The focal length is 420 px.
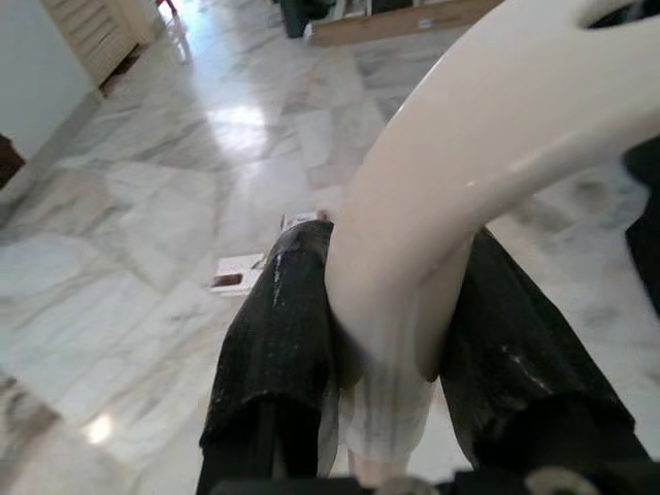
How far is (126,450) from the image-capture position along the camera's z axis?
2.803ft

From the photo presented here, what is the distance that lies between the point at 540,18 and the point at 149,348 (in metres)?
1.081

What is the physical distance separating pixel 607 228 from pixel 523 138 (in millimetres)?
1088

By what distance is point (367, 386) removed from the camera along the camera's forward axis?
0.249ft

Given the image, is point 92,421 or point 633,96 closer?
point 633,96

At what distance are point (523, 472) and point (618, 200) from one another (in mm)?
1158

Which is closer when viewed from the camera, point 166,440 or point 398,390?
point 398,390

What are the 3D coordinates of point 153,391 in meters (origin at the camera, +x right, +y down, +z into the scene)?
(-0.390, 0.331, 0.925)

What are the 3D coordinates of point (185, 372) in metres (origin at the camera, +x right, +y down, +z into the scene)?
(-0.323, 0.293, 0.940)

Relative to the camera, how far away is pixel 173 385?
92.5 centimetres

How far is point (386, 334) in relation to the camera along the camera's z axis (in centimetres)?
6.4

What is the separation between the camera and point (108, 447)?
86.5 centimetres

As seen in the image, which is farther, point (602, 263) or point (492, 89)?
point (602, 263)

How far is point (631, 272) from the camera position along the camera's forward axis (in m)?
0.890

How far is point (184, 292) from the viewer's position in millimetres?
1101

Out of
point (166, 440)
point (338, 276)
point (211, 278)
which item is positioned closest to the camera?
point (338, 276)

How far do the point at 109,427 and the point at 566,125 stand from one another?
41.31 inches

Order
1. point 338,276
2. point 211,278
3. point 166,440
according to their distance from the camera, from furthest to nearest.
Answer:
point 211,278 > point 166,440 > point 338,276

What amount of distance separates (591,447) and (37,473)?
1.102 m

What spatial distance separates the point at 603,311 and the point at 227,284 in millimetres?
845

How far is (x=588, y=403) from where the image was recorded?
0.084m

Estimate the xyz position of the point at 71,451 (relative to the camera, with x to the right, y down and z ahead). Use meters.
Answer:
(-0.538, 0.437, 0.873)

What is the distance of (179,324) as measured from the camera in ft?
3.384
